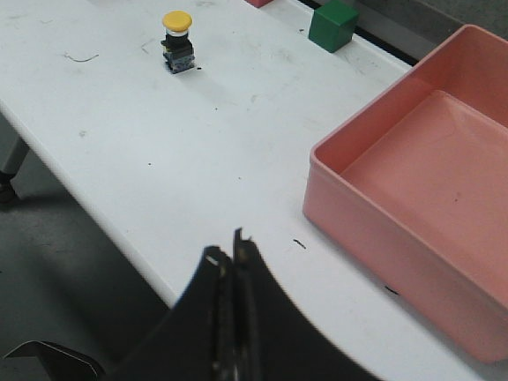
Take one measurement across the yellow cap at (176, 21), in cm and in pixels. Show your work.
True size ≈ 3.7 cm
Edges: (162, 21), (191, 21)
Apparent size = 191 − 162 = 29 px
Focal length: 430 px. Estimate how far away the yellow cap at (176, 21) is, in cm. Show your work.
Distance from the camera = focal length × true size / apparent size = 430 × 3.7 / 29 = 54.9 cm
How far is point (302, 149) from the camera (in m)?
0.539
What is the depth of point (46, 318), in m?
1.104
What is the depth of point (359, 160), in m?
0.524
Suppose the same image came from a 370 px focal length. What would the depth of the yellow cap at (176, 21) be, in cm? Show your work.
Distance from the camera = focal length × true size / apparent size = 370 × 3.7 / 29 = 47.2 cm
